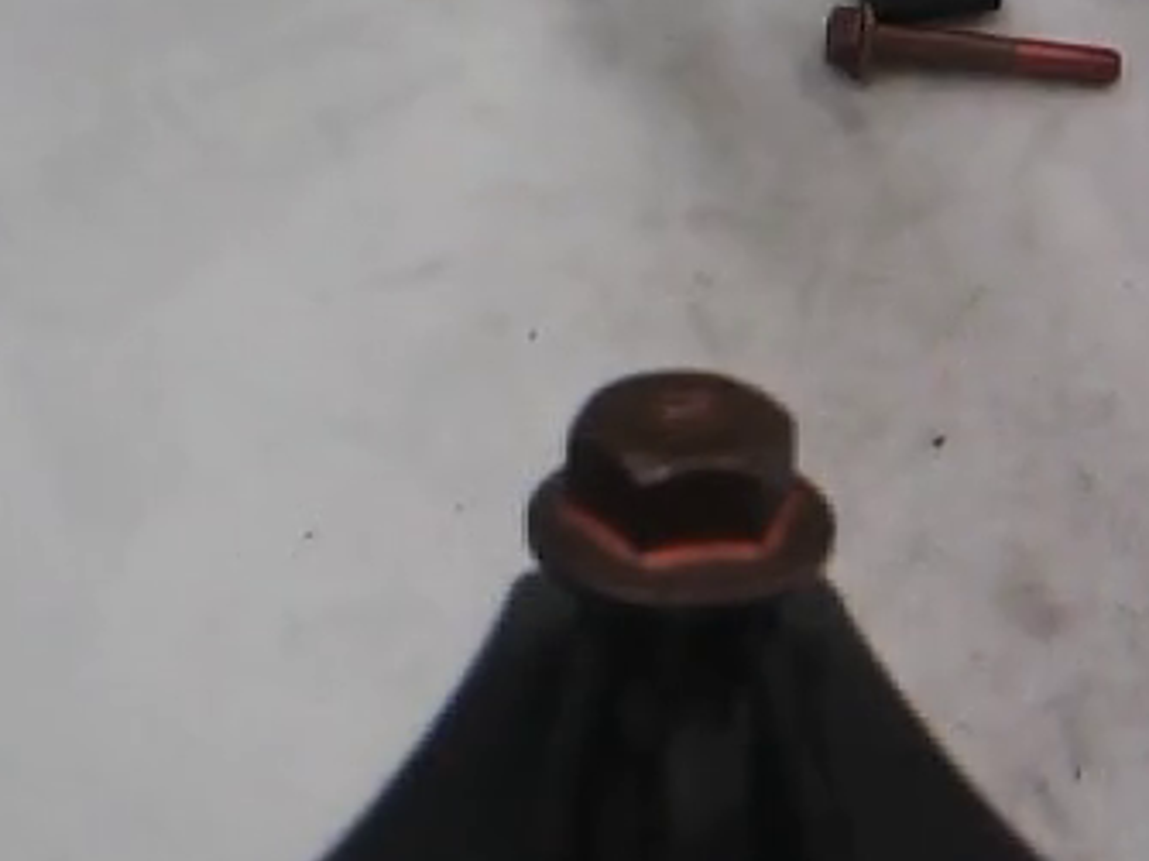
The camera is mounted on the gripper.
Relative to the rusty bolt at <673, 509>, tell me if the copper bolt at <859, 39> is right or left in the image.
Right.
Does sliding the rusty bolt at <673, 509> across to the copper bolt at <859, 39> bring it closer to the camera or take it farther from the camera?
Farther.
Is the rusty bolt at <673, 509> wider than 3 cm in width? Reply YES or NO.
NO.
Toward the copper bolt at <859, 39> in the image: is the rusty bolt at <673, 509> moved up or down?
Up.
